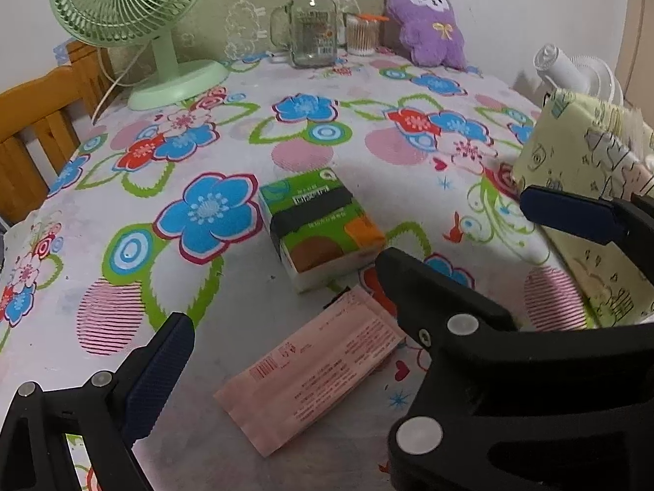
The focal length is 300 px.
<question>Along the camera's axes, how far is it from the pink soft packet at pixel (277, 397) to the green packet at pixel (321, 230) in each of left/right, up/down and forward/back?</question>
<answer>2.0 cm to the right; 7.3 cm up; 4.6 cm forward</answer>
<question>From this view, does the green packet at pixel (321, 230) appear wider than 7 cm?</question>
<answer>No</answer>
